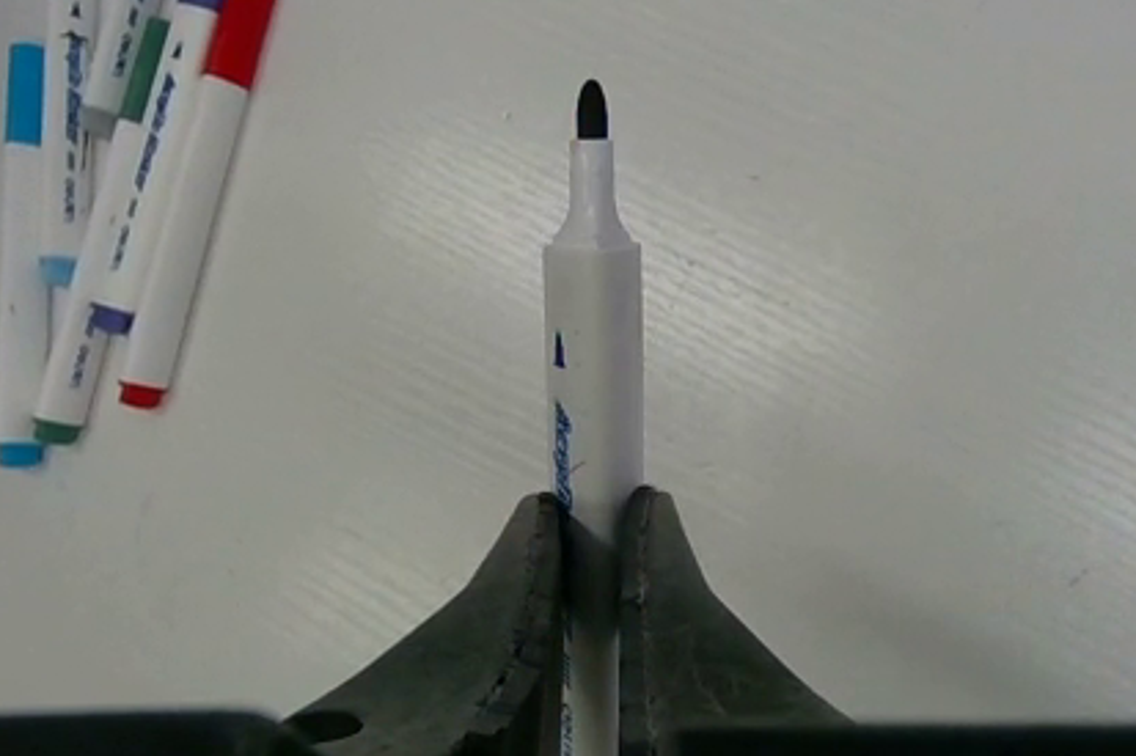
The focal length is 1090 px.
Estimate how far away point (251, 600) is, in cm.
28.5
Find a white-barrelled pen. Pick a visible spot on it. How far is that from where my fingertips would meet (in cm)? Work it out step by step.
Where the fingertips would meet: at (602, 520), depth ≈ 14.9 cm
White-barrelled pen: at (590, 259), depth ≈ 13.2 cm
Forward = object depth − fingertip depth = 13.2 − 14.9 = -1.7 cm
Right of the fingertips ≈ -0.1 cm
Down from the fingertips ≈ -3.4 cm
Total distance = √(forward² + right² + down²) = √((-1.7)² + (-0.1)² + (-3.4)²) = 3.8 cm
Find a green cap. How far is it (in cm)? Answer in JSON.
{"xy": [149, 53], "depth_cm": 29.9}
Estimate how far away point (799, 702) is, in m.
0.08
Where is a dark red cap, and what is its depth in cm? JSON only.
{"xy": [235, 53], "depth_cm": 29.5}
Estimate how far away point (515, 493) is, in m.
0.27
